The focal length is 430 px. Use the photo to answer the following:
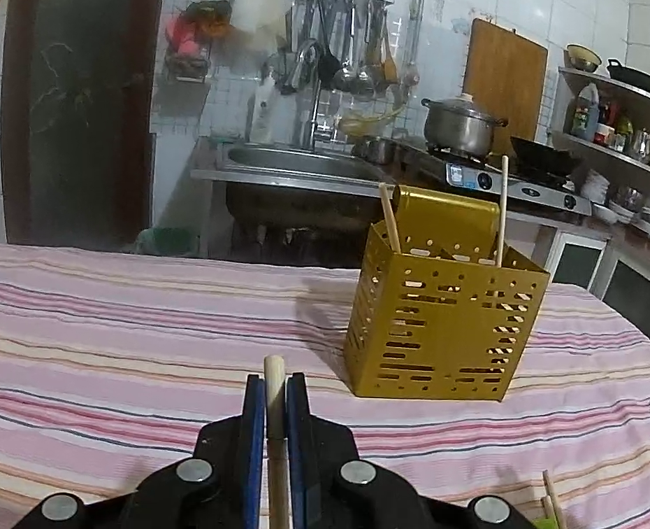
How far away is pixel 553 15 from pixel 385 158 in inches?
46.83

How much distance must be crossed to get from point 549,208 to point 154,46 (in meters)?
1.534

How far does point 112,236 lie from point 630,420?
174.0 centimetres

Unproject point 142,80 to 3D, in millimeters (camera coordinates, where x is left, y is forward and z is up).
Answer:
(647, 1380, 685)

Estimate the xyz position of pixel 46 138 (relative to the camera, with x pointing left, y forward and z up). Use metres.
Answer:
(1.061, 1.372, 0.508)

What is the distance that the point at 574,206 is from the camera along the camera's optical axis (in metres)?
1.403

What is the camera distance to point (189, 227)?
1628 millimetres

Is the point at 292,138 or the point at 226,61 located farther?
the point at 292,138

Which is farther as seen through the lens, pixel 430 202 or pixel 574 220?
pixel 574 220

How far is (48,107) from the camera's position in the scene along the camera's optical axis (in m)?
1.325

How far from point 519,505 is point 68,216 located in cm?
176.9

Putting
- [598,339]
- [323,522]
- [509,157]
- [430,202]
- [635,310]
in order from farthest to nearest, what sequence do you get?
[509,157], [635,310], [598,339], [430,202], [323,522]

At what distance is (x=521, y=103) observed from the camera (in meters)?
1.715

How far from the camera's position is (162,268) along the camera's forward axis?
1.587 ft

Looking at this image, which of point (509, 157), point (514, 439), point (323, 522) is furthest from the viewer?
point (509, 157)

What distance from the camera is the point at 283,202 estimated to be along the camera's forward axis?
3.870ft

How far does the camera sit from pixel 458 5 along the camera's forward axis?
59.21 inches

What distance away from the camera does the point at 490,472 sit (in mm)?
287

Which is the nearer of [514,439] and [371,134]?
[514,439]

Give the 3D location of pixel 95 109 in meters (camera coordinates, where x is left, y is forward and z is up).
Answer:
(0.842, 1.382, 0.595)

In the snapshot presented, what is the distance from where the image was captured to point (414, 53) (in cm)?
152.6

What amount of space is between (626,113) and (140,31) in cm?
215.5

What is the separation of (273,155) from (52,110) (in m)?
0.905
